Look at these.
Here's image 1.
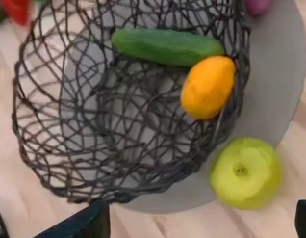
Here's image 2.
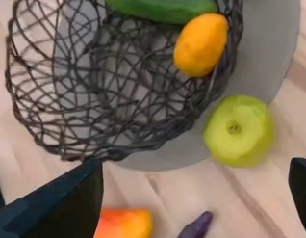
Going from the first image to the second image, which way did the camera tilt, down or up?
down
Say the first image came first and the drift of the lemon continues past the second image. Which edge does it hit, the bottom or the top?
the top
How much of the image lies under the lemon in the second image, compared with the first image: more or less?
more
